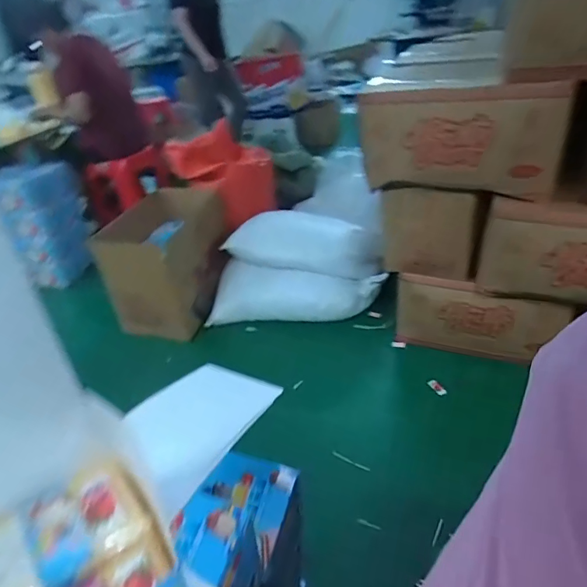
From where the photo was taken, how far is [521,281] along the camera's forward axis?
117.3 centimetres

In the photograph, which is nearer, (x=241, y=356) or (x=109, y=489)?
(x=109, y=489)

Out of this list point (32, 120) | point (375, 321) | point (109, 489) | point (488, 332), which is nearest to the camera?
point (109, 489)

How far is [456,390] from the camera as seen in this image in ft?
4.528

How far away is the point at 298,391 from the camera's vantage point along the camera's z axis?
1486 millimetres

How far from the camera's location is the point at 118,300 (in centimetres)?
156.6

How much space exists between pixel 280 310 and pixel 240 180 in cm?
62.7

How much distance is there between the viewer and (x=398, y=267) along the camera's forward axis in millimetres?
1416

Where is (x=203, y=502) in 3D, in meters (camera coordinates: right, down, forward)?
(-0.093, 0.215, 0.452)

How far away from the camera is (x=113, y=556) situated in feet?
1.109

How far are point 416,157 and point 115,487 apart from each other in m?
1.053

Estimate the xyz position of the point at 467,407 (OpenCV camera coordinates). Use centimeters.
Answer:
(53.2, 34.8, 133.6)

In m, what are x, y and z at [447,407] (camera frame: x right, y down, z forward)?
(0.479, 0.354, 1.359)

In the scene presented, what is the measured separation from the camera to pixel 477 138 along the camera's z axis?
3.596 feet

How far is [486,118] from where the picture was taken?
1065 mm

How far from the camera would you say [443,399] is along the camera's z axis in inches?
54.26

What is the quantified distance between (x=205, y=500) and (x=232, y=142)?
63.04 inches

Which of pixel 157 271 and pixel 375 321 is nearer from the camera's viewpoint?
pixel 157 271

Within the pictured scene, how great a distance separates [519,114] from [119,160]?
1.904 meters

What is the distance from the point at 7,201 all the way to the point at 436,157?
1.847 metres

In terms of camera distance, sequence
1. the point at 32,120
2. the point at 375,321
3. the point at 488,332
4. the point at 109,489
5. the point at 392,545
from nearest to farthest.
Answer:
the point at 109,489 < the point at 392,545 < the point at 488,332 < the point at 375,321 < the point at 32,120

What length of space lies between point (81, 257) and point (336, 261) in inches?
52.76
